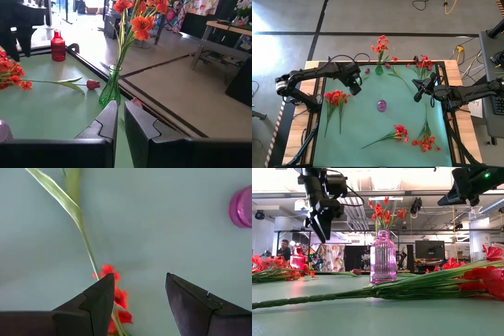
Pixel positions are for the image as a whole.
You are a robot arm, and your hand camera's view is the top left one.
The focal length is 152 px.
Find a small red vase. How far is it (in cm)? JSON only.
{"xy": [57, 46], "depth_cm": 62.7}
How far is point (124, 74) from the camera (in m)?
2.37
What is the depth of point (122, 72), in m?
2.40
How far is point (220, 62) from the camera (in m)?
2.49
